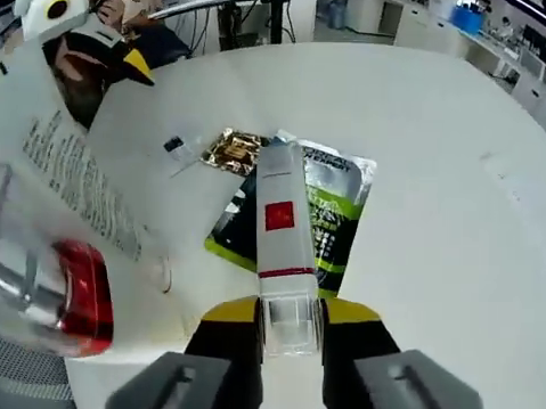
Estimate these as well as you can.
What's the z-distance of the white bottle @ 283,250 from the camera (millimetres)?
112 mm
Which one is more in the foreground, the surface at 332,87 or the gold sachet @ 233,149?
the gold sachet @ 233,149
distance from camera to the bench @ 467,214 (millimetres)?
206 mm
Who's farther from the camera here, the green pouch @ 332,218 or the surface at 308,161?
the surface at 308,161
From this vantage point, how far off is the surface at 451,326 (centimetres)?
14.4 cm
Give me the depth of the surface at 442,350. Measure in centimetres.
13.4 cm
